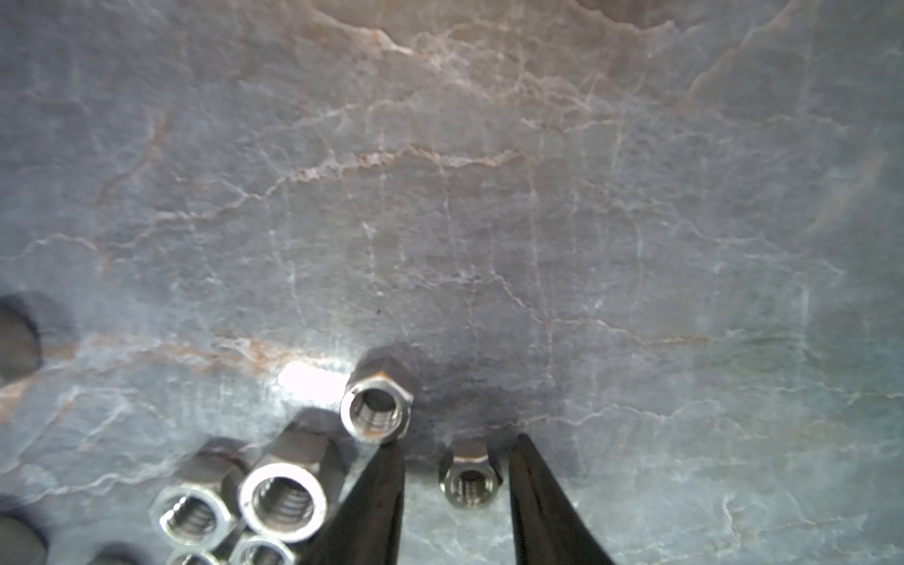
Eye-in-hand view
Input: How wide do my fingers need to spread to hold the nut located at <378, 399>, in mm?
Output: 18 millimeters
